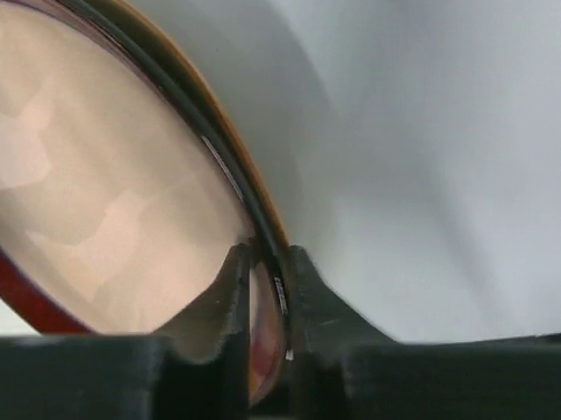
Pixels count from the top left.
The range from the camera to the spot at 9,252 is 240mm.
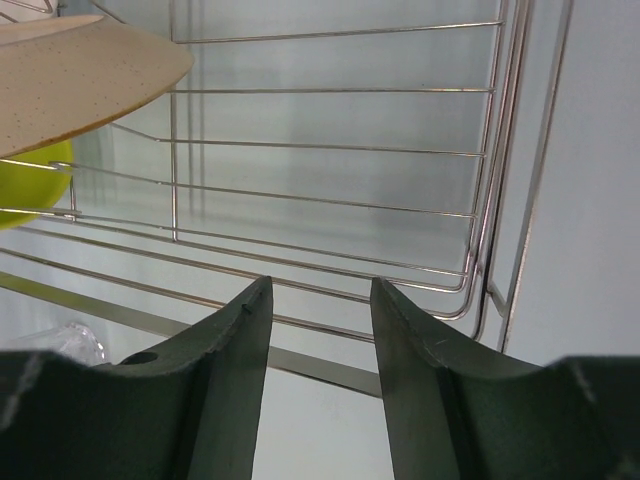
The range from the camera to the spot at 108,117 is 169mm.
